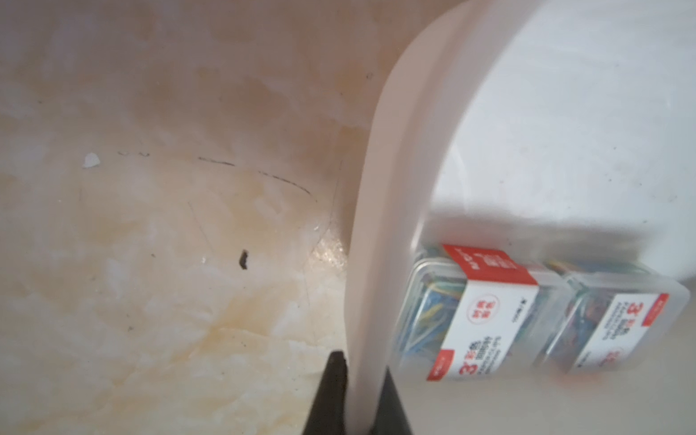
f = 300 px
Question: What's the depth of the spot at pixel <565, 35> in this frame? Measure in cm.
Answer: 10 centimeters

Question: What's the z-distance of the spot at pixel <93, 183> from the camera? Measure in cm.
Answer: 13 centimeters

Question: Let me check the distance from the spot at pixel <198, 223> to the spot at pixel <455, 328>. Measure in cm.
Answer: 12 centimeters

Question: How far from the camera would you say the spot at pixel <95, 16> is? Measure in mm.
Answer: 100 millimeters

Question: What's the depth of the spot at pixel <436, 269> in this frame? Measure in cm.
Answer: 12 centimeters

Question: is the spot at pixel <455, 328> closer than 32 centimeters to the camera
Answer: yes

